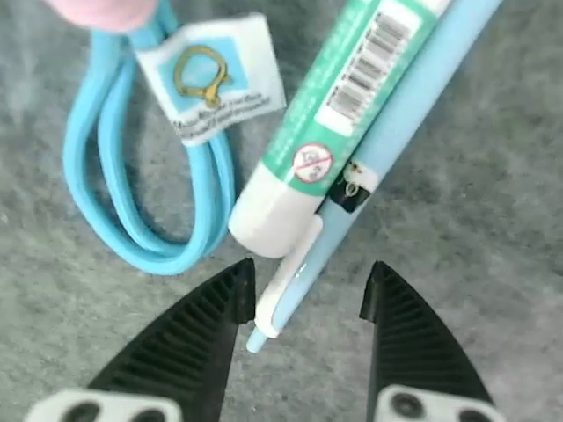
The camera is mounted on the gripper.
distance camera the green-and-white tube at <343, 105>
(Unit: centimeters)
I'd say 9.8 cm.
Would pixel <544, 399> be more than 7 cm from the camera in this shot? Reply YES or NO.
YES
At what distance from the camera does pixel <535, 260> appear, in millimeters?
131 mm.
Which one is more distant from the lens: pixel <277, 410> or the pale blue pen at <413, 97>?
Pixel <277, 410> is more distant.
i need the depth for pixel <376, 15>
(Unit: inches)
The depth is 3.5 in.
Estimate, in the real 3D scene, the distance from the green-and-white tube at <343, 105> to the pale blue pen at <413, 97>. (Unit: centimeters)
Somewhere around 1.9 cm.
